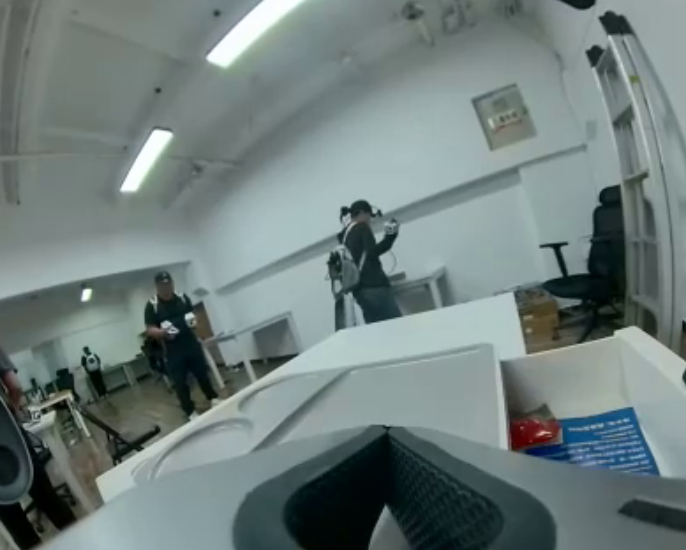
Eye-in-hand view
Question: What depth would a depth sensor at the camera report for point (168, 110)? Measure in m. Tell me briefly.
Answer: Estimated at 2.42 metres.

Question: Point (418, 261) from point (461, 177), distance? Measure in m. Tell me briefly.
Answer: About 0.94 metres apart.

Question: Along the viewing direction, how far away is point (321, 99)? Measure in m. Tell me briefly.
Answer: About 2.76 metres from the camera.

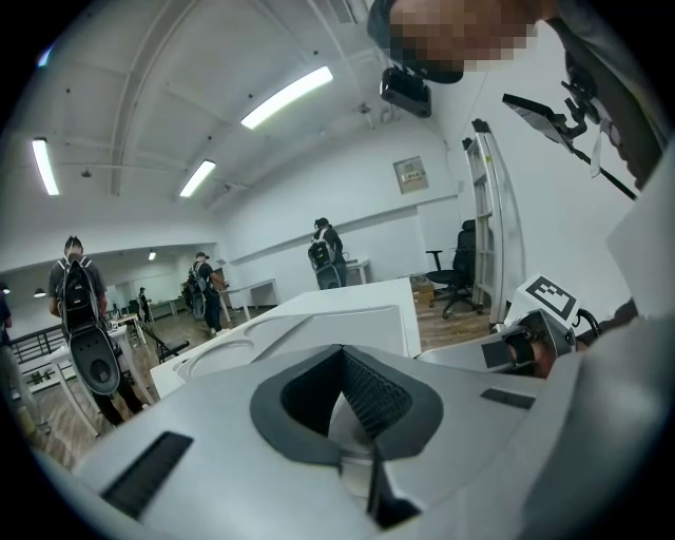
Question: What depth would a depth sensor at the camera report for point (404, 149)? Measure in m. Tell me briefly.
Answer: Estimated at 2.10 metres.

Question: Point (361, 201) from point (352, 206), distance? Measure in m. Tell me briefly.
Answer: About 0.16 metres apart.

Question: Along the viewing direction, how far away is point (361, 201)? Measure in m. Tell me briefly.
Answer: About 2.51 metres from the camera.

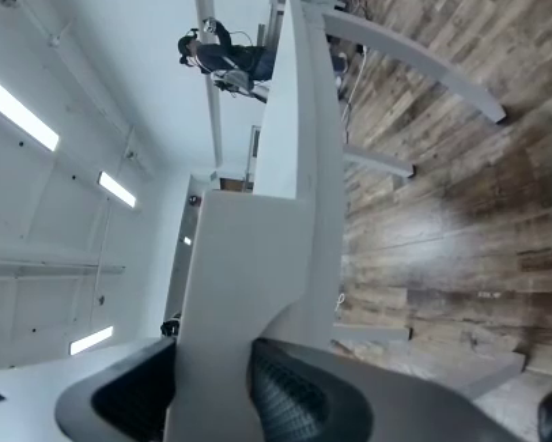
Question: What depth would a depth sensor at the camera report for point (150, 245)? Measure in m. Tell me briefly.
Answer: Estimated at 3.93 metres.

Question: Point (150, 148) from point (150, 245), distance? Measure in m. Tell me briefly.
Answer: About 2.15 metres apart.

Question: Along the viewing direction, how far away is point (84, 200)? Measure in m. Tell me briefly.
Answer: About 2.36 metres from the camera.

